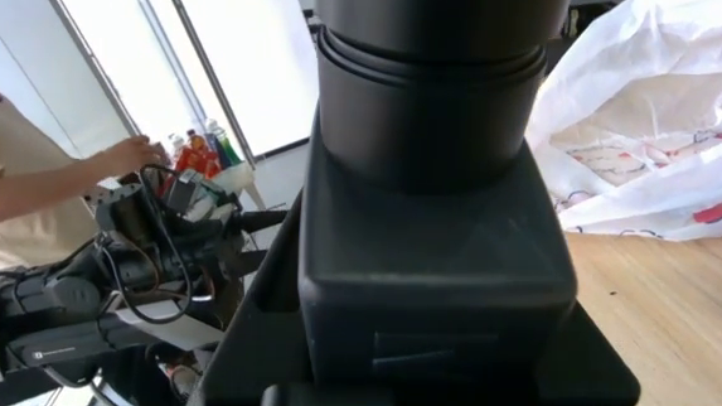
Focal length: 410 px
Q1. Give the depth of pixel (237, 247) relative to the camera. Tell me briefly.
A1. I'd say 52.6 cm.

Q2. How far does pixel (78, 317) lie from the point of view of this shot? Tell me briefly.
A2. I'd estimate 52.6 cm.

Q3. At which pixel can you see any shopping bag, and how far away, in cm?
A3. (668, 116), 46.1 cm

